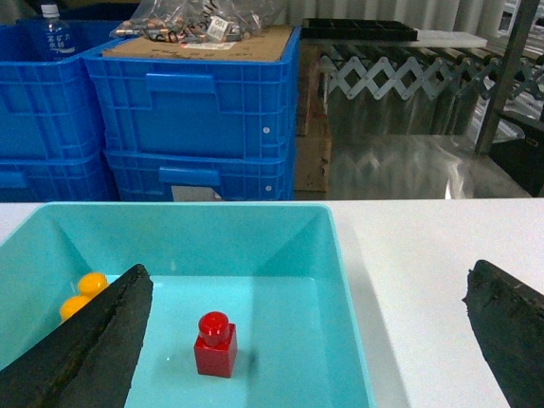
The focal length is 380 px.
(1) Tell the distance of the fingers tips to the red block. Answer in inches.
Solution: 10.2 inches
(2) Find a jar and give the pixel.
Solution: This photo doesn't show any jar.
(3) You're trying to reach the blue box at (346, 305). Move left or right?
Solution: right
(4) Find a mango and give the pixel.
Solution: I'd need a view that shows the mango, and this one doesn't.
